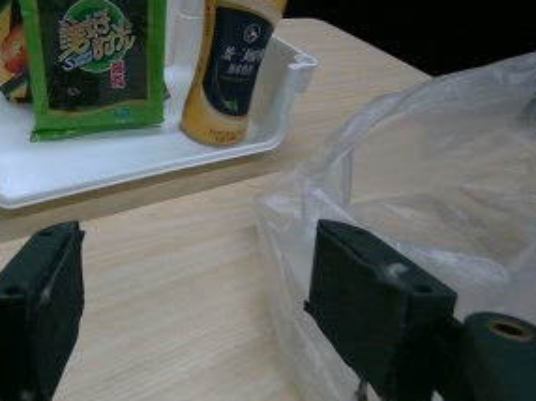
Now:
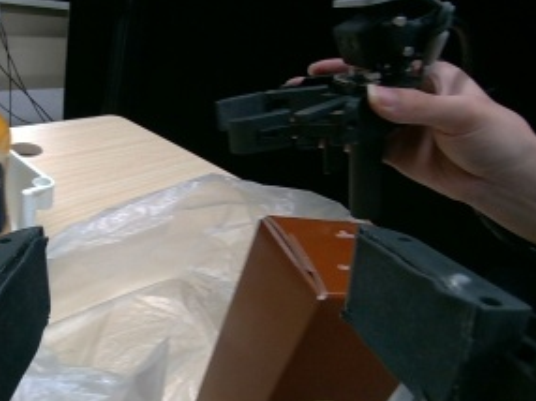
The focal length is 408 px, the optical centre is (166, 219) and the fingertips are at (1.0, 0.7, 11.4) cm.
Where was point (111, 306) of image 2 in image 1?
[360, 209]
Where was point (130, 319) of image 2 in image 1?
[382, 227]
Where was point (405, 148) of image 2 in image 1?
out of view
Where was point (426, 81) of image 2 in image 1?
out of view
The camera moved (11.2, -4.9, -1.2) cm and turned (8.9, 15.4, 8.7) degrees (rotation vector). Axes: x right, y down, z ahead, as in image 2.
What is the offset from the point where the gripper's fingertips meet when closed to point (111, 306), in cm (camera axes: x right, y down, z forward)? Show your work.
Match in image 1: (360, 209)
Lens distortion: small
Without the rotation = (360, 209) rotated by (-8.9, -15.4, -8.7) degrees = (240, 252)
Shift in x = 240 - 111 = 129 px
Pixels from centre = 240 - 166 = 74 px
Depth = (focal length * move right - pixels from centre * move ahead) / shift = (408 * 11.2 - 74 * (-1.2)) / 129 = (4569.6 - (-88.8)) / 129 = 4658.4 / 129 = 36.1 cm
Right of the camera = (x - centre x) * depth / focal length = (111 - 166) * 36.1 / 408 = -4.9 cm
Down from the camera = (y - centre y) * depth / focal length = (306 - 219) * 36.1 / 408 = 7.7 cm
From the fingertips = (right, down, depth) - fingertips = (-4.9, 7.7, 36.1) - (1.0, 0.7, 11.4) = (-5.9, 7.0, 24.7) cm
Between the fingers? no
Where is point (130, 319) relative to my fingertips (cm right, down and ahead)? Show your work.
Match in image 1: (382, 227)
Lens distortion: small
Without the rotation = (382, 227) rotated by (-8.9, -15.4, -8.7) degrees = (261, 265)
Shift in x = 261 - 130 = 131 px
Pixels from centre = 261 - 166 = 95 px
Depth = (focal length * move right - pixels from centre * move ahead) / shift = (408 * 11.2 - 95 * (-1.2)) / 131 = (4569.6 - (-114)) / 131 = 4683.6 / 131 = 35.8 cm
Right of the camera = (x - centre x) * depth / focal length = (130 - 166) * 35.8 / 408 = -3.2 cm
Down from the camera = (y - centre y) * depth / focal length = (319 - 219) * 35.8 / 408 = 8.8 cm
From the fingertips = (right, down, depth) - fingertips = (-3.2, 8.8, 35.8) - (1.0, 0.7, 11.4) = (-4.2, 8.1, 24.4) cm
Between the fingers? no
